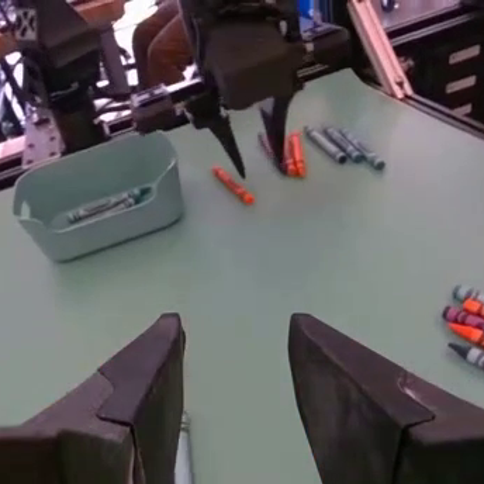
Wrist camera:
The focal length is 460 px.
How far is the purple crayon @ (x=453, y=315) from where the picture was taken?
About 0.28 m.
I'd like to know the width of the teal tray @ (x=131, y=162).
About 0.14 m.
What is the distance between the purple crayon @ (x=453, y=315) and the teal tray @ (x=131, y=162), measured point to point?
About 0.32 m.
